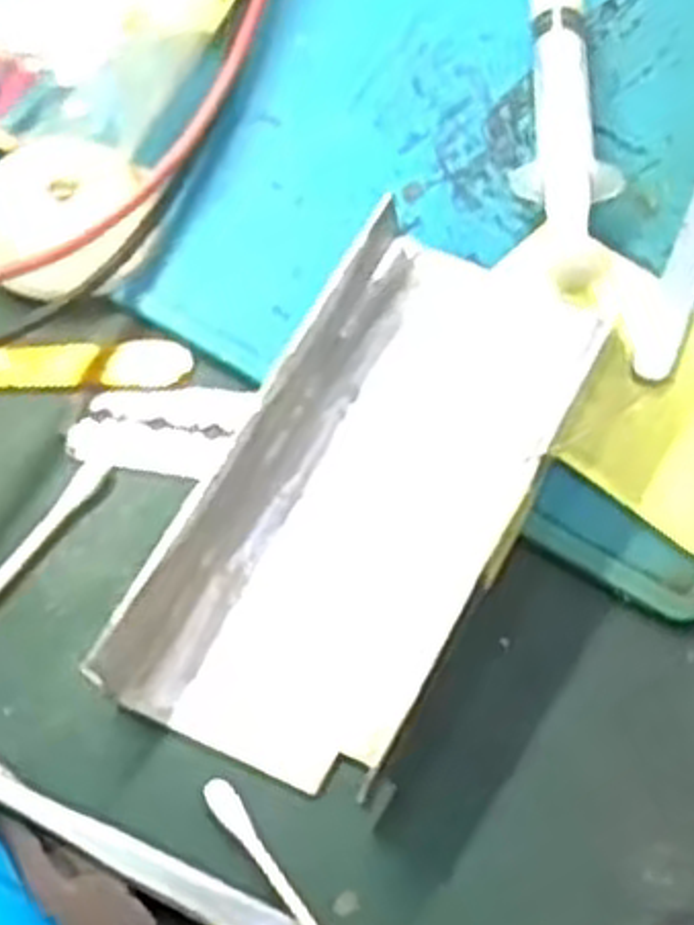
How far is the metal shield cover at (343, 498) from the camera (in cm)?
29.1
